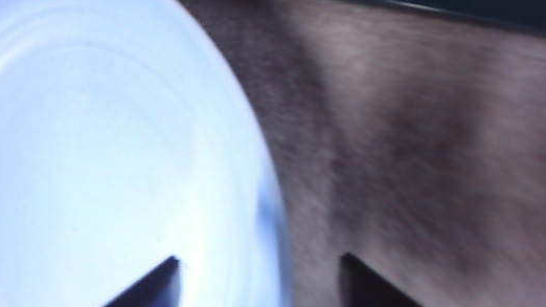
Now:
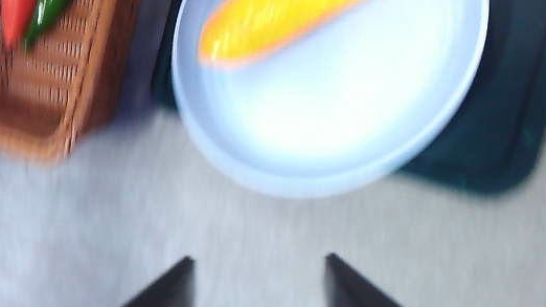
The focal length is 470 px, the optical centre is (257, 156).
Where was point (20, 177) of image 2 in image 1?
out of view
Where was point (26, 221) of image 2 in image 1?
out of view
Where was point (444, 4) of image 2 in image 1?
out of view
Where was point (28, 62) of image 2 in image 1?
out of view
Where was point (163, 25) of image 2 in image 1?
out of view
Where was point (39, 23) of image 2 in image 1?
out of view
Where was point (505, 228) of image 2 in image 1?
out of view
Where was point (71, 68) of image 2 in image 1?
out of view
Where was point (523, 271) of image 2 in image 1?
out of view
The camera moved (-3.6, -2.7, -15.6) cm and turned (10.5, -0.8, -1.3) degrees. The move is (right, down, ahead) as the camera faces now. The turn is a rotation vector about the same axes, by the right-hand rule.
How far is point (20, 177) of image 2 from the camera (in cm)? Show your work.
Match in image 1: out of view, so can't triangulate
Depth: about 43.6 cm
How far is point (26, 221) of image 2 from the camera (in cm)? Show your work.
Match in image 1: out of view, so can't triangulate
Depth: about 42.6 cm
